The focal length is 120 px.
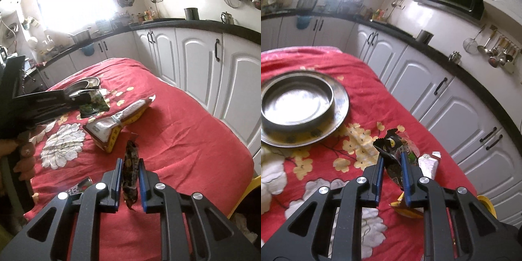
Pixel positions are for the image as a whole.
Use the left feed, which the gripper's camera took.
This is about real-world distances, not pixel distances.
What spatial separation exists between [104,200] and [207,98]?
0.874m

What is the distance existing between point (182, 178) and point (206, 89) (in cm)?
77.0

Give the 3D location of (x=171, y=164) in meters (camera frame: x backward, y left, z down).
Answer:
(-0.148, -0.053, 0.043)

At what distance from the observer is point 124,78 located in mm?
329

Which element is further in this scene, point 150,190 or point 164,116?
point 164,116

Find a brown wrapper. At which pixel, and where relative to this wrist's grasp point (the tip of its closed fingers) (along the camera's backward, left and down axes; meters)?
[130, 171], offset (0.019, 0.001, 0.000)

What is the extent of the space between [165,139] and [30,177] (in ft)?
0.664

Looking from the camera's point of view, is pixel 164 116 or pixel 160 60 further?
pixel 160 60

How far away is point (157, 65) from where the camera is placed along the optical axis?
3.892ft

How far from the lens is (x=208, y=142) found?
0.494ft

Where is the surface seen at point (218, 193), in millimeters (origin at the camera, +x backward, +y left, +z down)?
(-105, -106, 75)

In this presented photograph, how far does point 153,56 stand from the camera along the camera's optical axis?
1.156m

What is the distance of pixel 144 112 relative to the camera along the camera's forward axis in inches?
8.65

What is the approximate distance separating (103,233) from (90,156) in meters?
0.121

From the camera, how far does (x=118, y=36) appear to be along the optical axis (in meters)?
1.200

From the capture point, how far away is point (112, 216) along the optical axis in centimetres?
12.0

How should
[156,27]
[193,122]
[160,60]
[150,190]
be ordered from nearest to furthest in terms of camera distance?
[150,190]
[193,122]
[156,27]
[160,60]

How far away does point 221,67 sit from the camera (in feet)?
1.486
